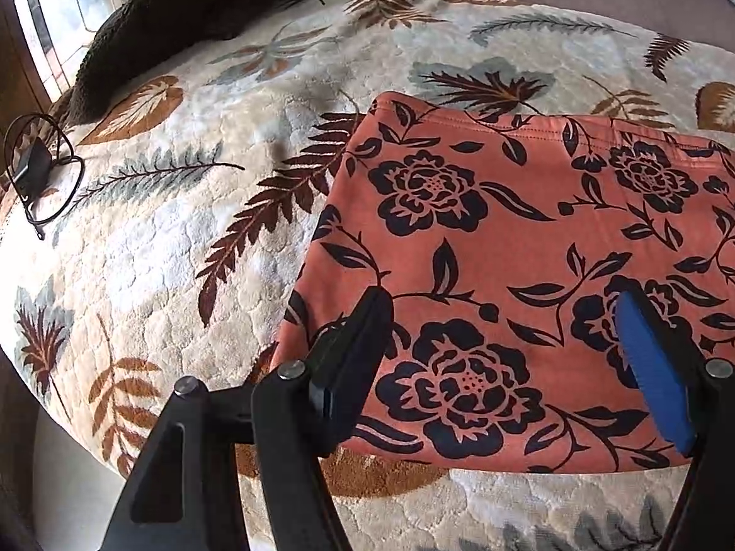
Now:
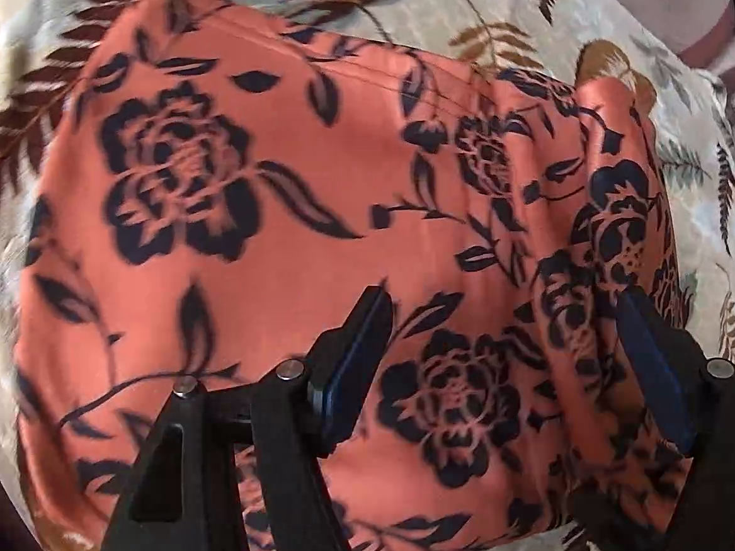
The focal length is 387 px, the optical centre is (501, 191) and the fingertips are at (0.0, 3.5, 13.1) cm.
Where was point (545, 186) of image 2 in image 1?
[682, 184]
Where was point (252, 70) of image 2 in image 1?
[464, 141]
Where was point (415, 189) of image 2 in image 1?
[586, 192]
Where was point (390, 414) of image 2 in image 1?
[581, 329]
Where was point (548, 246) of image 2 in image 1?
[694, 221]
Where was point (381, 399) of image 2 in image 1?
[573, 319]
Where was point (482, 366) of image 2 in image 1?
[652, 301]
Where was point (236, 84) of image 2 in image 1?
[456, 149]
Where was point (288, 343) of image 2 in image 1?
[508, 279]
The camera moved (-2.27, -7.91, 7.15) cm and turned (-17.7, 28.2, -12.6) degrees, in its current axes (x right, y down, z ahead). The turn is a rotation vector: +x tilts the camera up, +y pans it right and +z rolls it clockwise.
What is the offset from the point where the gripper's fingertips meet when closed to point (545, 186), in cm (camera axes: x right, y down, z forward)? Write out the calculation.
Match in image 1: (682, 184)
Lens distortion: small
Without the rotation = (682, 184) rotated by (17.7, -28.2, 12.6) degrees = (493, 83)
Parallax in y = 83 − 186 = -103 px
Pixels from centre = 83 − 191 = -108 px
Depth = (focal length × move down − pixels from centre × move ahead) / parallax = (387 × (-7.91) − (-108) × 7.15) / (-103) = (-3061.17 − (-772.2)) / (-103) = -2288.97 / (-103) = 22.2 cm
Right of the camera = (x − centre x) × depth / focal length = (545 − 501) × 22.2 / 387 = 2.5 cm
Down from the camera = (y − centre y) × depth / focal length = (186 − 191) × 22.2 / 387 = -0.3 cm
Offset = (right, down, depth) − fingertips = (2.5, -0.3, 22.2) − (0.0, 3.5, 13.1) = (2.5, -3.8, 9.1) cm
Is that point where the fingertips would close? no
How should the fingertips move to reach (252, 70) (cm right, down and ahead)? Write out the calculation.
Match in image 1: (464, 141)
Lens distortion: too large to triangulate
Depth ≈ 13.8 cm
Right of the camera ≈ -10.9 cm
Down from the camera ≈ -5.3 cm
Offset = (right, down, depth) − fingertips = (-10.9, -5.3, 13.8) − (0.0, 3.5, 13.1) = (-10.9, -8.8, 0.7) cm
Is that point where the fingertips would close? no
